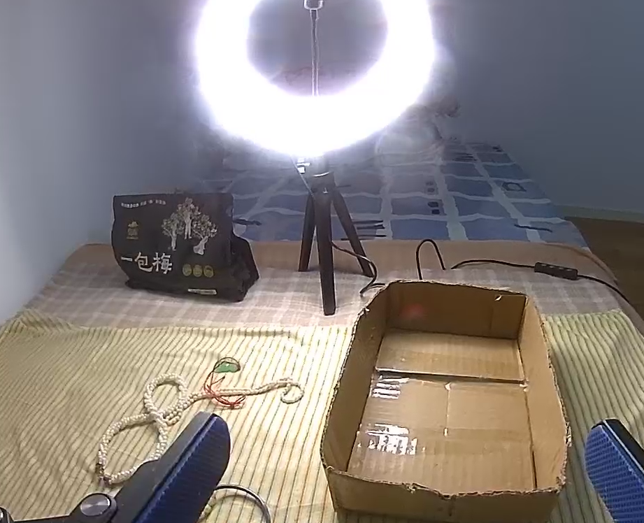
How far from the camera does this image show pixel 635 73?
1353 mm

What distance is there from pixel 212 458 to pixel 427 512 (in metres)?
0.212

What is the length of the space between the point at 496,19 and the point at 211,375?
165.7 centimetres

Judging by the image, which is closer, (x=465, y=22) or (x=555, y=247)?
(x=555, y=247)

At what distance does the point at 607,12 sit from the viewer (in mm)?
1273

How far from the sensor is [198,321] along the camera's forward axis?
54.7 centimetres

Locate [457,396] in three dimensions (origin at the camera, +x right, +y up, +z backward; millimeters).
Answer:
(126, -127, -377)

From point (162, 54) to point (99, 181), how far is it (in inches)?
16.41

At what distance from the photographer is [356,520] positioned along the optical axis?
10.95 inches

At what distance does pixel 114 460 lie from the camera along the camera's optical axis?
344 millimetres

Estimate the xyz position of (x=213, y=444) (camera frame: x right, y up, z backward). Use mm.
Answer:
(-29, -45, -100)

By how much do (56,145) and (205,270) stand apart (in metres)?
0.444

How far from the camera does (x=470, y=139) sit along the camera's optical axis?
1.655m

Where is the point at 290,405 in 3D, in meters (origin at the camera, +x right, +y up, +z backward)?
(-0.033, -0.138, -0.400)

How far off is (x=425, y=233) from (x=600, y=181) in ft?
4.463

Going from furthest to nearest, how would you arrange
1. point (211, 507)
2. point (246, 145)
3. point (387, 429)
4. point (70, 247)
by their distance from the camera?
point (246, 145), point (70, 247), point (387, 429), point (211, 507)

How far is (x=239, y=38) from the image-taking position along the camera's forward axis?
462 mm

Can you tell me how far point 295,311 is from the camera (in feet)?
1.816

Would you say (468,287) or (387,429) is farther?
(468,287)

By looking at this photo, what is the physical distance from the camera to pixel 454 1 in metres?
1.421

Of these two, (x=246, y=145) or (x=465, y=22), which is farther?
(x=465, y=22)

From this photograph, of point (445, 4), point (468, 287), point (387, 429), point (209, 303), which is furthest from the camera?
point (445, 4)

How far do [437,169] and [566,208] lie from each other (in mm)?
884
